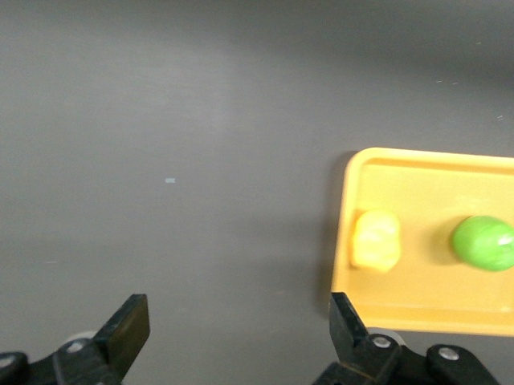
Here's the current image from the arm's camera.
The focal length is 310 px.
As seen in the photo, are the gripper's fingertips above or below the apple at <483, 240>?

Below.

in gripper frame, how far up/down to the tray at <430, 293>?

11.6 centimeters down.

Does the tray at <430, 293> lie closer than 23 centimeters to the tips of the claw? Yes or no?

No.

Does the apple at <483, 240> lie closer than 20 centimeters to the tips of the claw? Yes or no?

No.

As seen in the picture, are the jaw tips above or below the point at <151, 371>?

Above.

